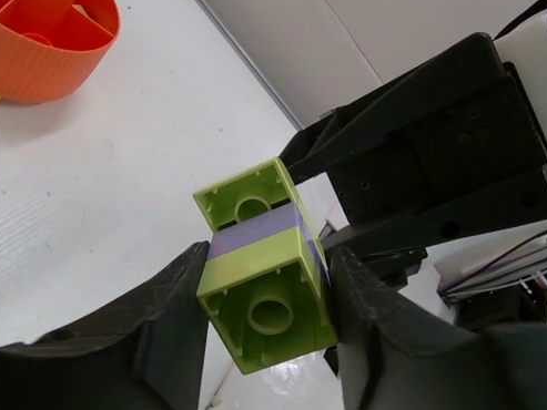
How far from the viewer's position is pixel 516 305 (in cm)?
72.5

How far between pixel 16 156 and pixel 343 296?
1.220ft

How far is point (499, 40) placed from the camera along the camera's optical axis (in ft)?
0.593

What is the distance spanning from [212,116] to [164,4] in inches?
7.91

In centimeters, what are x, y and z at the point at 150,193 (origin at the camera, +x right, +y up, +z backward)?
(-13.2, 1.2, -47.0)

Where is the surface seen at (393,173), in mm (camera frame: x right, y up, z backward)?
(60, 16, -214)

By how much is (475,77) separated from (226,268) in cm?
12.4

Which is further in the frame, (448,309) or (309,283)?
(448,309)

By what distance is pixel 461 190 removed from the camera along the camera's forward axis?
194 millimetres

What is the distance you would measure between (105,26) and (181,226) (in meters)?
0.213

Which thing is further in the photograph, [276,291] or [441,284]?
[441,284]

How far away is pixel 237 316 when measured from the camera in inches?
5.42

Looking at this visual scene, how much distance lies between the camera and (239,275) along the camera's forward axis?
0.407 feet

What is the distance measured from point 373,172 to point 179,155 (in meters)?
0.349

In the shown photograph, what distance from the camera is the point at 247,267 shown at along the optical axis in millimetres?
126

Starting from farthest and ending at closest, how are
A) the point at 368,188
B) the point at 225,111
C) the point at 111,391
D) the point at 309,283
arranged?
the point at 225,111, the point at 368,188, the point at 309,283, the point at 111,391

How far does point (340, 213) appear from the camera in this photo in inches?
28.15

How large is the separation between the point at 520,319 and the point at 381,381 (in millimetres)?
822

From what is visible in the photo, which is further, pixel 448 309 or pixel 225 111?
pixel 448 309

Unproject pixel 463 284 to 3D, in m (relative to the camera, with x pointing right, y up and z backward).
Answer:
(0.360, -0.151, -0.808)

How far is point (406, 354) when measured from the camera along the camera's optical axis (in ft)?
0.182

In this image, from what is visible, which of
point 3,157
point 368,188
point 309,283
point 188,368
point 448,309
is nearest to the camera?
point 188,368

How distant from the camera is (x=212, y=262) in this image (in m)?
0.138
